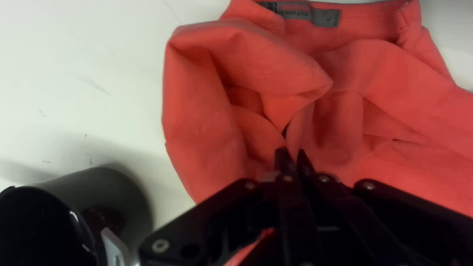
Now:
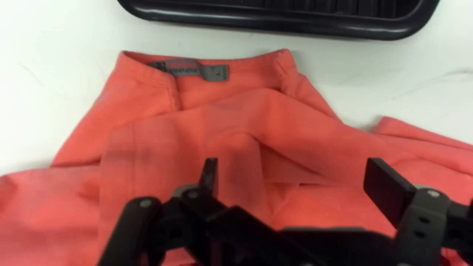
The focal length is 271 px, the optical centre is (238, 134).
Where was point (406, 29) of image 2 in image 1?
out of view
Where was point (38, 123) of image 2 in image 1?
hidden
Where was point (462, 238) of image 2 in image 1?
on the gripper
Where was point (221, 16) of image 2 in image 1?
out of view
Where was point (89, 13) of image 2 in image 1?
out of view
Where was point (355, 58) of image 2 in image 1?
out of view
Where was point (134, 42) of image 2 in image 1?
out of view
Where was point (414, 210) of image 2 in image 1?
on the gripper
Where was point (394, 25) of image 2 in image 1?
out of view
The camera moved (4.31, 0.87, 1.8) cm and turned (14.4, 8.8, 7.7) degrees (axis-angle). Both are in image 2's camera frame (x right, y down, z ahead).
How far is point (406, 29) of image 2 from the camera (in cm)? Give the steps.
Match in image 1: out of view, so can't triangulate
Estimated depth ~ 19.2 cm
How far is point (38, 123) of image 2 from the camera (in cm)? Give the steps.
Match in image 1: hidden, so can't triangulate
Estimated depth ~ 22.3 cm
